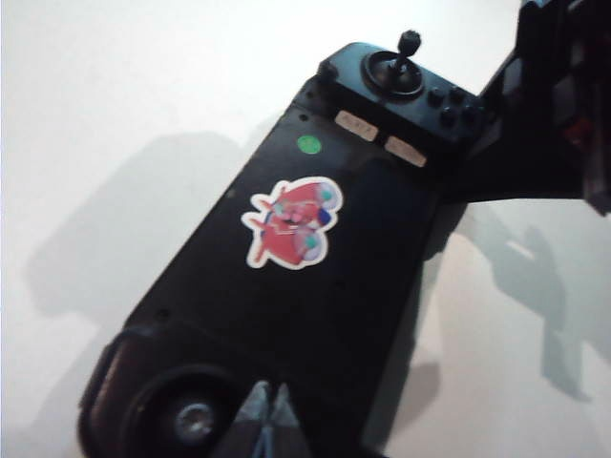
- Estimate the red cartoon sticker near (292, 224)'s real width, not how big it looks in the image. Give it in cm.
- 3.5cm
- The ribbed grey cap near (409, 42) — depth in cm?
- 18.6cm
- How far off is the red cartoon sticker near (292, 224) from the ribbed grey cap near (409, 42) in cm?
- 9.5cm
